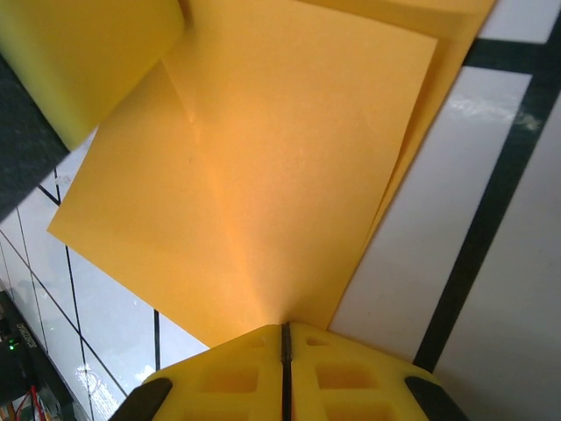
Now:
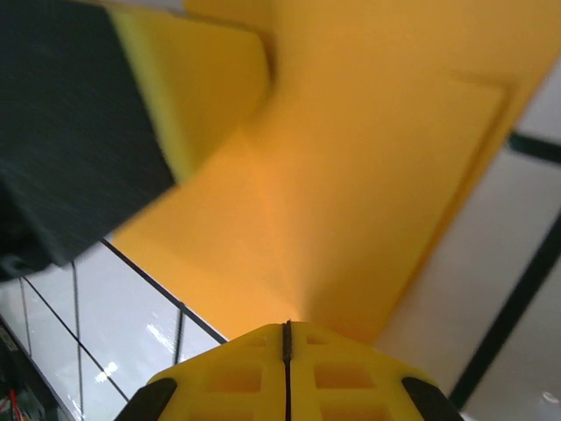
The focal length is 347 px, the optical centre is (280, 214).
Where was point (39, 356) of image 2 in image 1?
[53, 352]
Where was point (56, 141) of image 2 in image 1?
out of view
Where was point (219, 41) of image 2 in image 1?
out of view
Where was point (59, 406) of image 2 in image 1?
[73, 401]
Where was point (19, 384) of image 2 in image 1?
[39, 380]
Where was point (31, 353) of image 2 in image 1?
[47, 349]
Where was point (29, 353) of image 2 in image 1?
[46, 350]
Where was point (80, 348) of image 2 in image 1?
[82, 342]
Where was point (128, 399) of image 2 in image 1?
[126, 395]
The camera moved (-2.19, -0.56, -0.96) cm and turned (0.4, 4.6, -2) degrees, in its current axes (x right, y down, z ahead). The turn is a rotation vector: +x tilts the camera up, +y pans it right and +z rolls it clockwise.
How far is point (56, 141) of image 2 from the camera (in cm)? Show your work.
Match in image 1: out of view, so can't triangulate
Depth by eye ≈ 6.5 cm
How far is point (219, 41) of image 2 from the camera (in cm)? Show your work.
Match in image 1: out of view, so can't triangulate
Depth by eye ≈ 7.5 cm
